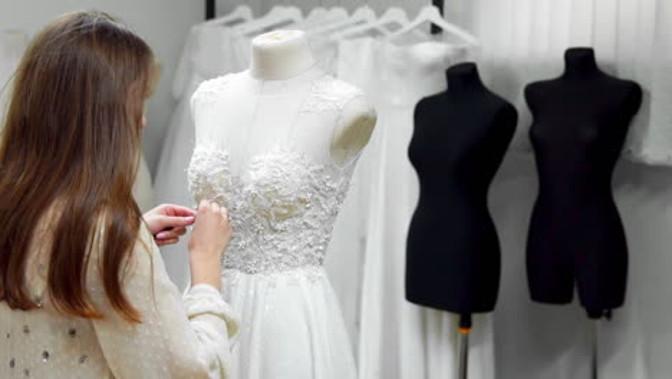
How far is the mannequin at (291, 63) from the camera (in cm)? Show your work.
Endpoints: (257, 35), (364, 146)
Physical span ≈ 34.2 cm
Apparent span = √((364 - 257)² + (146 - 35)²) = 154 px
Focal length ≈ 880 px
Distance from the camera = focal length · physical span / apparent span = 880 · 34.2 / 154 = 195.4 cm
